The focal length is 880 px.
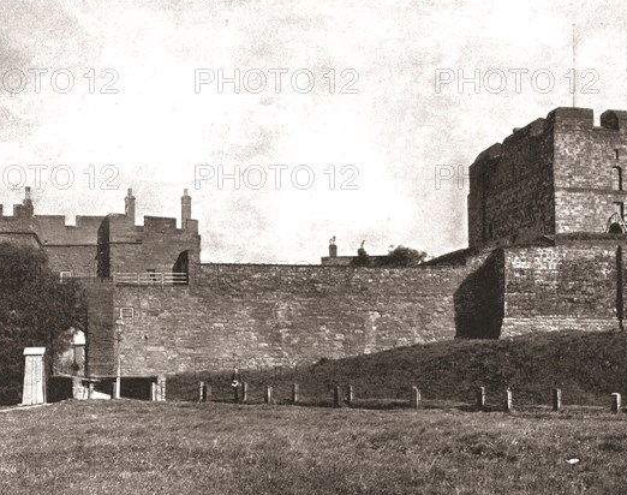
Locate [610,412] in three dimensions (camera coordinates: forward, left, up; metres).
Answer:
(20.18, -6.83, -3.80)

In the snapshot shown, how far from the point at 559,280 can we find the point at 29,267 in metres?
21.1

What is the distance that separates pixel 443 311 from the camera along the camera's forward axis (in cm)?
3639

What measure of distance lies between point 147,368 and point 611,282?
18679 millimetres

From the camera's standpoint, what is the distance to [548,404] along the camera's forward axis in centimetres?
2458

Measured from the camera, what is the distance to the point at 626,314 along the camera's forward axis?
3465cm

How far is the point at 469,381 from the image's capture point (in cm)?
2786

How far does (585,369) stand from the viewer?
27512mm

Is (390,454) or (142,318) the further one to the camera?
(142,318)

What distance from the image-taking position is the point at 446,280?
36623mm

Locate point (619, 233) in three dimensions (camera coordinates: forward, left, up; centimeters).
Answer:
(3762, -1307, 59)

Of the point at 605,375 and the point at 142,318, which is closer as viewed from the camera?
the point at 605,375

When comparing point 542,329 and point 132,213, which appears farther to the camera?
point 132,213

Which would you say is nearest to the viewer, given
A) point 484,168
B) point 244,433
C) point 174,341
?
point 244,433

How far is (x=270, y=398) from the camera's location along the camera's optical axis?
25292mm

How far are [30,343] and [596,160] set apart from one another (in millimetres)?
25730

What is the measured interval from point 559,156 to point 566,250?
6092mm

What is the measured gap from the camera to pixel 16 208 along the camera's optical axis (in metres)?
50.5

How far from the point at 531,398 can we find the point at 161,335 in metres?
15.4

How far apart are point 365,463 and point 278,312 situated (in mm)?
22669

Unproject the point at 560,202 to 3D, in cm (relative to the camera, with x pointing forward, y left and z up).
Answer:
(3966, -1113, 203)

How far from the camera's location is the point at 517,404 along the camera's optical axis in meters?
23.8

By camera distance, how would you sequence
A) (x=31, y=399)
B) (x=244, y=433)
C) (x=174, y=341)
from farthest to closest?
1. (x=174, y=341)
2. (x=31, y=399)
3. (x=244, y=433)
